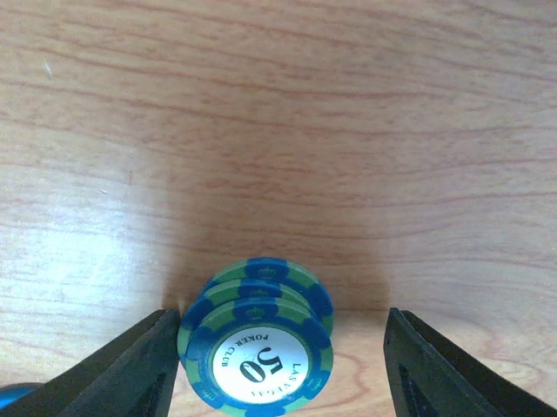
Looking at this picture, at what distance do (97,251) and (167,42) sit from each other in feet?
0.18

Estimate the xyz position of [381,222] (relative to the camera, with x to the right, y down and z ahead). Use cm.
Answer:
(2.7, 0.4, 9.0)

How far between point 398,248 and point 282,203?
0.114 feet

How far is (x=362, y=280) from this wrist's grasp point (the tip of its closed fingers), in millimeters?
26

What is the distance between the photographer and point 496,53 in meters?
0.08

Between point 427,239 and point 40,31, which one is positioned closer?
point 40,31

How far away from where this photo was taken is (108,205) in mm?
84

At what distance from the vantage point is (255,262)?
0.09 metres

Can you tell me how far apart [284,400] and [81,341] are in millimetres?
60

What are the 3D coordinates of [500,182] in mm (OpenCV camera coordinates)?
(58, -7, 89)

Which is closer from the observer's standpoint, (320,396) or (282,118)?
(282,118)

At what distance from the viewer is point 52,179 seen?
0.08 meters

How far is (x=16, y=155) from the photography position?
0.08 metres

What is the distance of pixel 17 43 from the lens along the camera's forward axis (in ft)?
0.23

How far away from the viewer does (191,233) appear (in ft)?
0.29

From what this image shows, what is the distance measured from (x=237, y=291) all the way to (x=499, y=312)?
80 millimetres

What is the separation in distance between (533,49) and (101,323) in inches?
5.15

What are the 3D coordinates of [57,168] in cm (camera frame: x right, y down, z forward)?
(-5.3, -0.9, 8.1)

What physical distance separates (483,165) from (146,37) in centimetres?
8.6

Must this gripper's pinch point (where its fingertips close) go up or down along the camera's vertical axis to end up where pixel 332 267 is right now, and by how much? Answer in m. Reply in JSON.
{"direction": "up", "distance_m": 0.018}

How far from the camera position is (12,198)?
82mm

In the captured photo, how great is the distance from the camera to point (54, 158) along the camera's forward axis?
0.262 ft

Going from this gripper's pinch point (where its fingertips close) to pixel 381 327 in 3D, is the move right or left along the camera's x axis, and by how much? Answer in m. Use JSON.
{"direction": "right", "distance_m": 0.030}

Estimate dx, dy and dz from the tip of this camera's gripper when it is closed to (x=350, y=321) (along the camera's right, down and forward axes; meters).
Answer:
(0.020, 0.000, 0.005)
